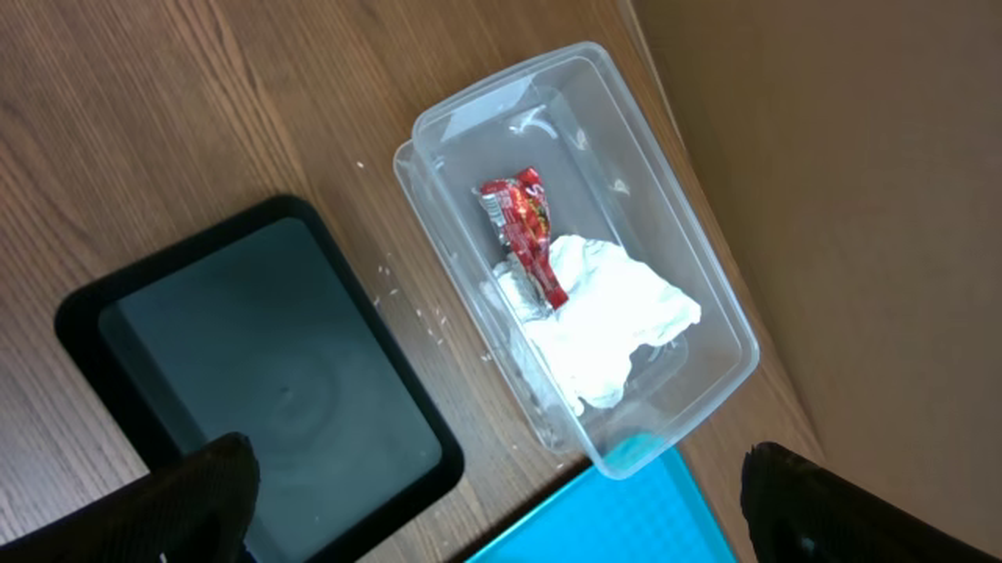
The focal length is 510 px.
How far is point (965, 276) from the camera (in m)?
0.388
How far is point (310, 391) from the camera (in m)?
0.416
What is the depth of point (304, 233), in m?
0.425
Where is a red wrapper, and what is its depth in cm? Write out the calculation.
Location: (512, 196)
Edge pixels: (506, 178), (550, 304)
Size in pixels = √((550 − 506)² + (304 − 178)²) = 133 px
Physical size ≈ 12.3 cm
Distance from the camera = focal length × physical size / size in pixels = 510 × 12.3 / 133 = 47.2 cm
